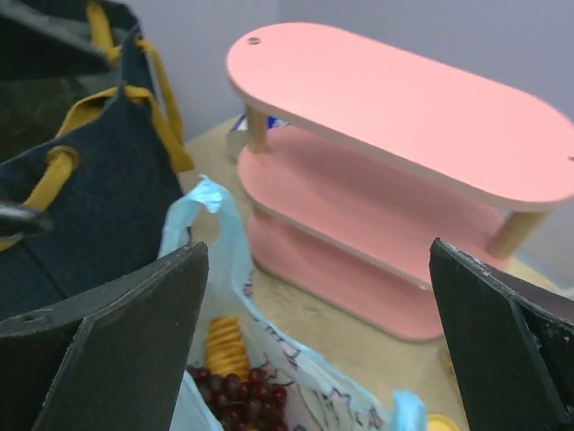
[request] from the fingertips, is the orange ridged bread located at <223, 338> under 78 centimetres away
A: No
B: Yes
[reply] B
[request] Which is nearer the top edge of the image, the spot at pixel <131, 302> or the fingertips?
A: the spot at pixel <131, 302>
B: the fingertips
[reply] B
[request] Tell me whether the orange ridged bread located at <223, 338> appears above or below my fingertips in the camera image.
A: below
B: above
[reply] A
